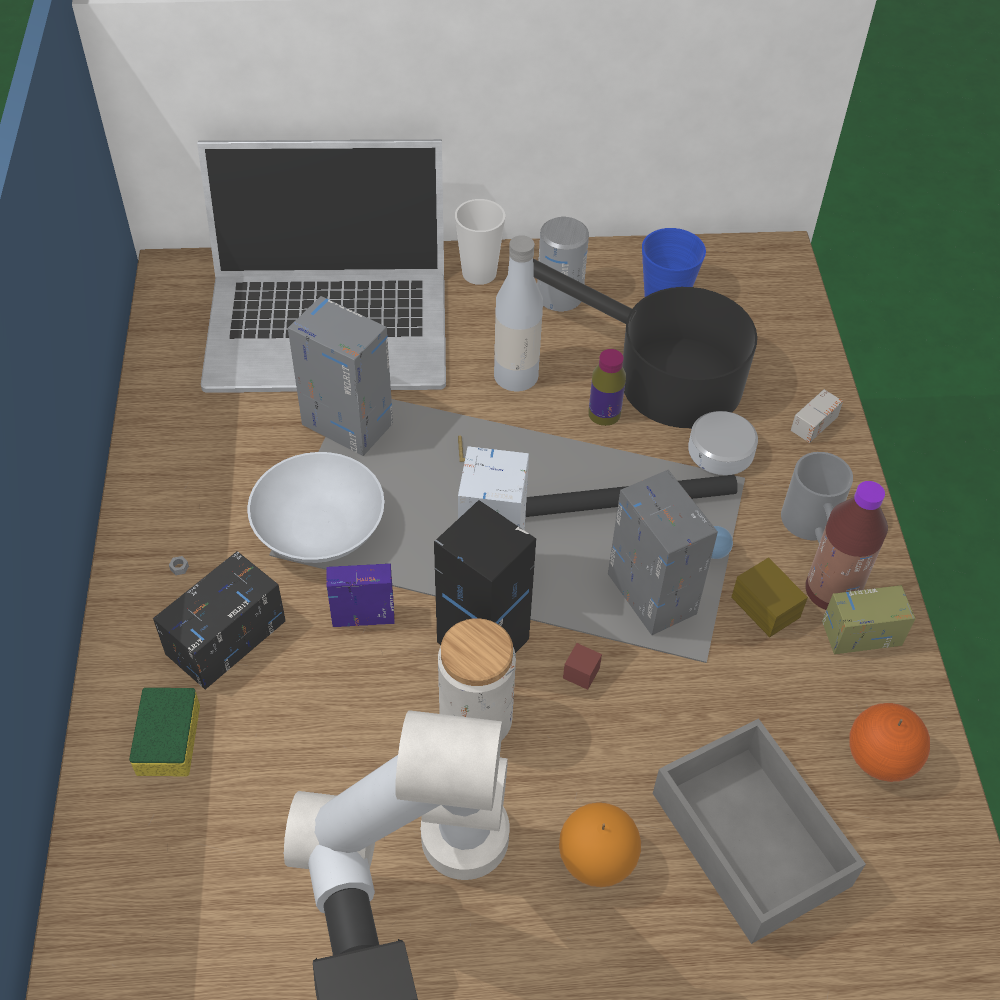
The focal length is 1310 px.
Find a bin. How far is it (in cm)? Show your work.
Location: (756, 829)
Edge pixels: (704, 746), (811, 908)
Size in pixels = sqrt((811 - 704)^2 + (908 - 746)^2) = 194 px
Real size: about 18.9 cm
Depth = focal length * real size / size in pixels = 1310 * 18.9 / 194 = 127.6 cm
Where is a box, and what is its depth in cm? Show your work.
Location: (220, 619)
Edge pixels: (172, 659), (269, 577)
Size in pixels = sqrt((269 - 172)^2 + (659 - 577)^2) = 127 px
Real size: about 14.0 cm
Depth = focal length * real size / size in pixels = 1310 * 14.0 / 127 = 144.4 cm
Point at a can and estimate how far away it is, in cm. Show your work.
Location: (722, 443)
Edge pixels: (690, 435), (755, 451)
Size in pixels = sqrt((755 - 690)^2 + (451 - 435)^2) = 67 px
Real size: about 8.4 cm
Depth = focal length * real size / size in pixels = 1310 * 8.4 / 67 = 164.2 cm
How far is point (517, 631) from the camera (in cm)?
146.5
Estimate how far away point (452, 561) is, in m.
1.352
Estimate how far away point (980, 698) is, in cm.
254.5
